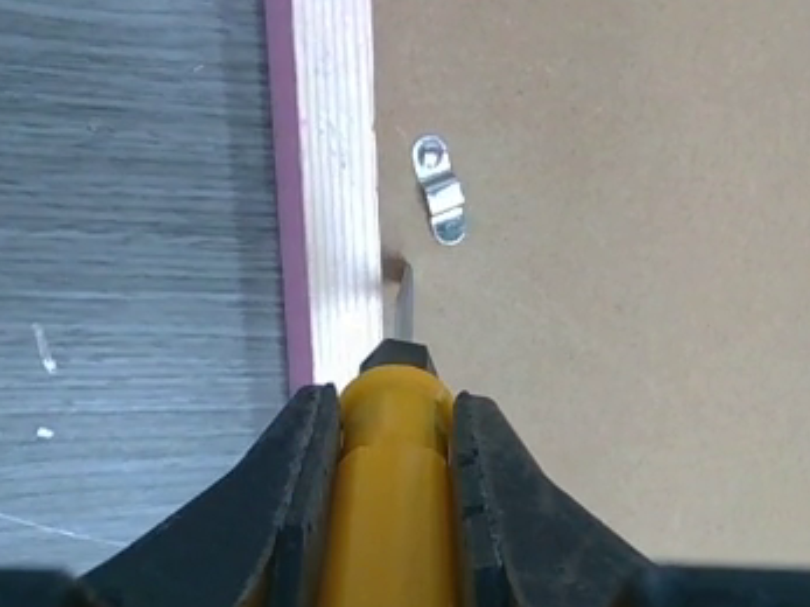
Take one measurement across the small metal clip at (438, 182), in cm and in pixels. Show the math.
Physical size: about 2.4 cm
Edge pixels: (426, 135), (455, 243)
Apparent size = sqrt((455 - 426)^2 + (243 - 135)^2) = 112 px
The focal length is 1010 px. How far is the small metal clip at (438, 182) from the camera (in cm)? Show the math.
Distance from the camera = focal length * physical size / apparent size = 1010 * 2.4 / 112 = 21.6 cm
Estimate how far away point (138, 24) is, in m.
0.19
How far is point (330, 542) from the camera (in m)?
0.10
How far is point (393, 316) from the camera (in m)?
0.22
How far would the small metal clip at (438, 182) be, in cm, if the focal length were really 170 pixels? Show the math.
Distance from the camera = focal length * physical size / apparent size = 170 * 2.4 / 112 = 3.6 cm
